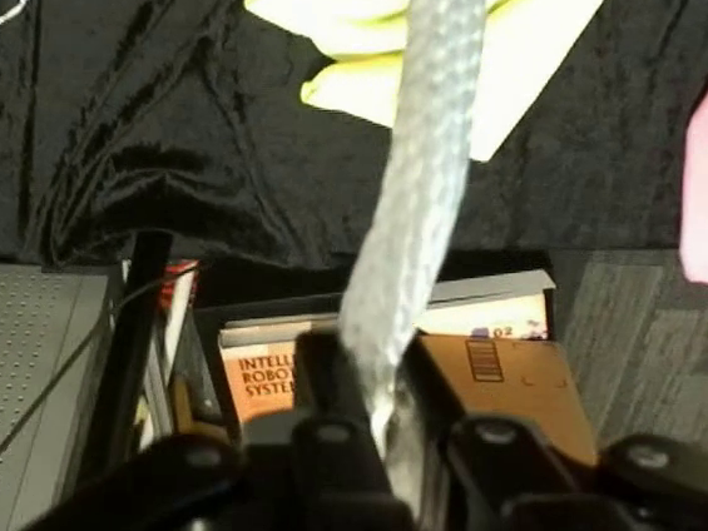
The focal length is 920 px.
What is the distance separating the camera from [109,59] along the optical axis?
647mm

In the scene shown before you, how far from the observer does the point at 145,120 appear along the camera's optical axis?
0.679 metres

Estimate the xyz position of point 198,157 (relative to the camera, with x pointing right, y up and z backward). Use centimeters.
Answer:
(-12.0, 8.4, -69.9)

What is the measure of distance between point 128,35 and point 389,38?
0.598ft

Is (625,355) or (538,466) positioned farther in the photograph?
(625,355)

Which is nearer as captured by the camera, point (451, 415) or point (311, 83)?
point (451, 415)

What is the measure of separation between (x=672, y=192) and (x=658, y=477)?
2.139 ft

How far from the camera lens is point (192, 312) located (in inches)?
53.37

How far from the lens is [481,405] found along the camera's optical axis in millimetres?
1186

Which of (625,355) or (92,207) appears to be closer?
(92,207)

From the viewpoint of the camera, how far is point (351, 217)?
29.21 inches

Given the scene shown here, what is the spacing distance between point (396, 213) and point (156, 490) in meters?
0.065

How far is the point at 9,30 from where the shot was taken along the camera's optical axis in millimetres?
628

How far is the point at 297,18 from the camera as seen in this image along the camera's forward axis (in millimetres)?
616

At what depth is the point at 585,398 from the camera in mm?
2219

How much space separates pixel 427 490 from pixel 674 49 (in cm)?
58.9

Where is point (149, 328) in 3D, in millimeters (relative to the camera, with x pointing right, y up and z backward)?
(-138, -43, -611)
